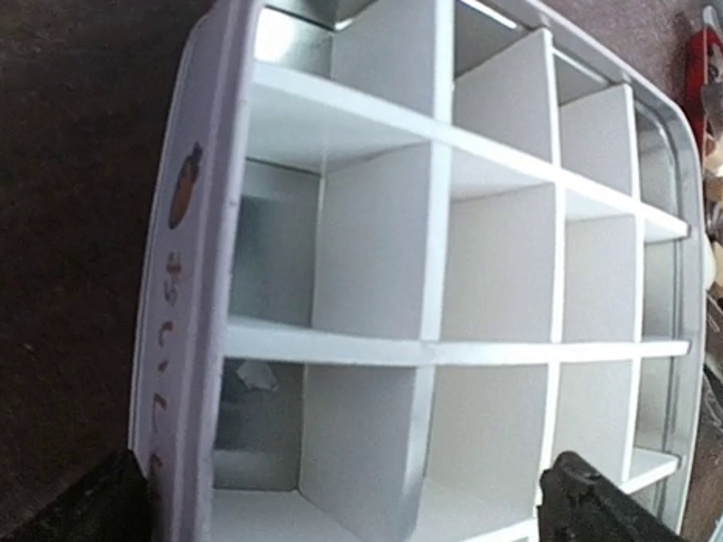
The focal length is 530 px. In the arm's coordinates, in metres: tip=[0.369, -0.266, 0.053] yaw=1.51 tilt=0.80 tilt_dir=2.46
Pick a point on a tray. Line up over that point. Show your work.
Tray: pixel (423, 268)
Spot straight below the gripper: (279, 451)
Gap right in the picture ≈ 0.008 m
Gap up in the picture ≈ 0.043 m
Picture right, in the arm's axes = (cos(yaw), sin(yaw)) = (cos(1.51), sin(1.51)) = (0.061, 0.998)
Picture up, in the arm's axes = (-sin(yaw), cos(yaw)) = (-0.998, 0.061)
Move = gap right * picture right + gap up * picture up = 0.008 * (0.061, 0.998) + 0.043 * (-0.998, 0.061) = (-0.042, 0.011) m
New position = tip + move = (0.369, -0.266) + (-0.042, 0.011) = (0.327, -0.255) m
Distance to move = sqrt((-0.042)^2 + 0.011^2) = 0.043 m
Lined up before the move (within 0.02 m)? 0.043 >= 0.02, so no
